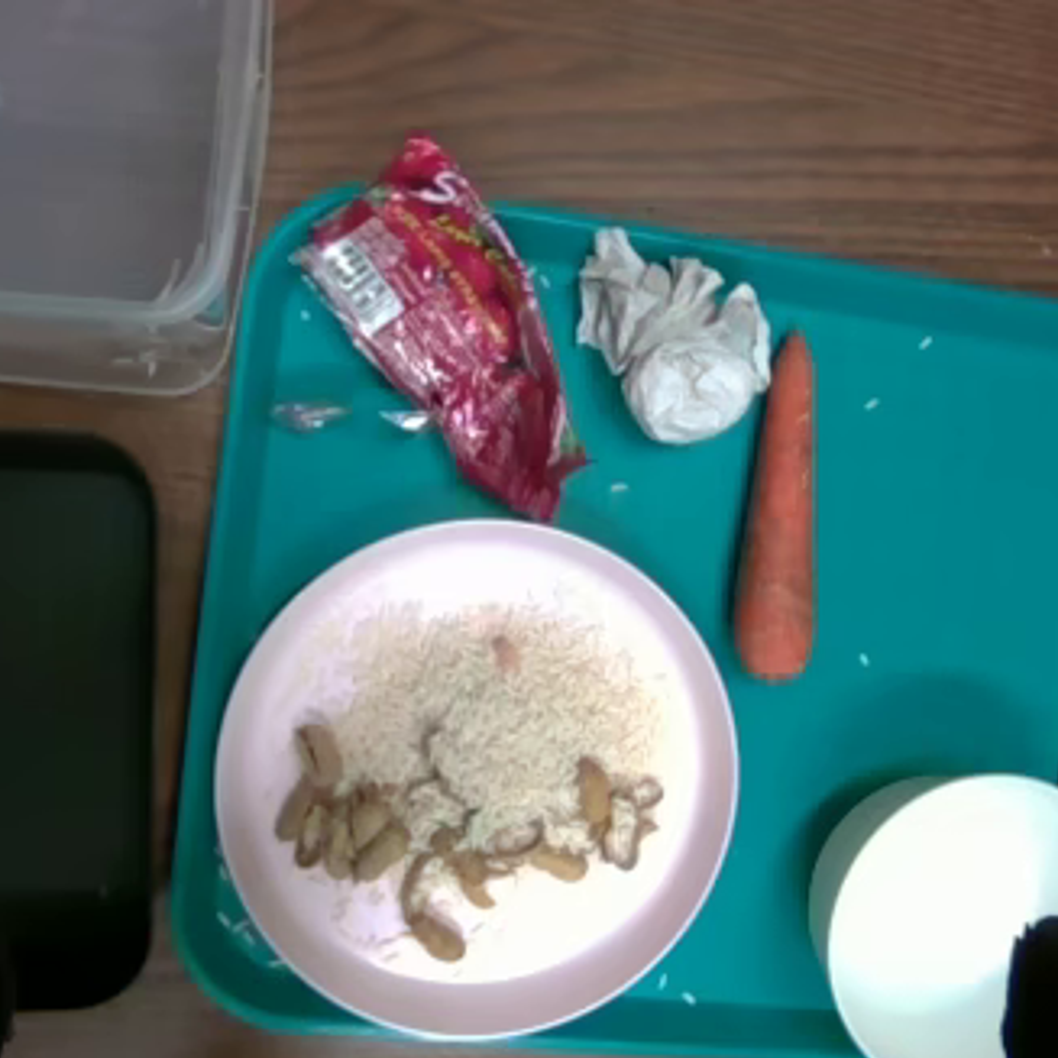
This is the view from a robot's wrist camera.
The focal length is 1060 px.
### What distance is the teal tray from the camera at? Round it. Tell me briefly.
Its depth is about 42 cm.

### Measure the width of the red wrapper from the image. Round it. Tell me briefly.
Just about 6 cm.

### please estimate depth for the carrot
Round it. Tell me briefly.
38 cm.

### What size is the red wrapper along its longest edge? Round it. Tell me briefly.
close to 12 cm

